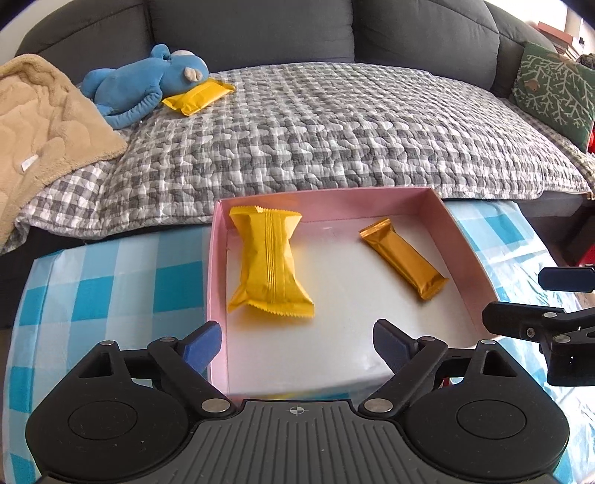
Q1. Estimate how far from the lens point 272,40 is.
A1. about 22.1 inches

Q2. Estimate the distance between the camera and point 271,114.
A2. about 15.0 inches

Q3. Distance of point 421,77 from the lens?
A3. about 24.7 inches

Q4. So is point 298,130 further from the camera than 8 inches, would you say? Write 1 for yes and 0 for no.
A4. 1

Q5. how far away is point 400,208 from the camera in this shot
A5. about 12.8 inches

Q6. Judging by depth only, is point 282,33 nearer to the viewer than point 466,317? Write 1 for yes and 0 for no.
A6. 0

